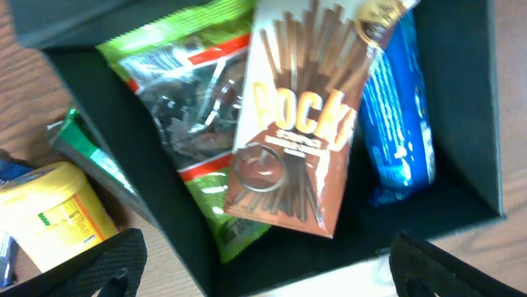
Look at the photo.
TCP lateral offset to the yellow can	6 in to the left.
fingertips to the Pocky box seen at x=319, y=40	4 in.
TCP to the yellow can along tool axis	3 in.
